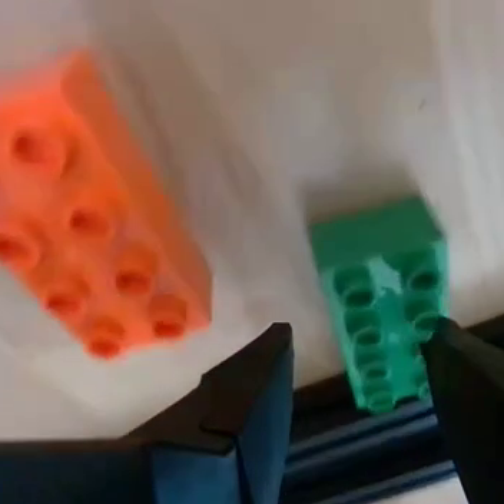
For someone opposite the camera, to bring the longer orange block located at 55,201 closer to the green block located at 383,292, should I say move it to your right or left?
A: right B: left
Answer: B: left
If the wrist camera rolled 180 degrees about its lens axis, on which side of the green block located at 383,292 would the longer orange block located at 55,201 appear, left or right?
A: left B: right
Answer: B: right
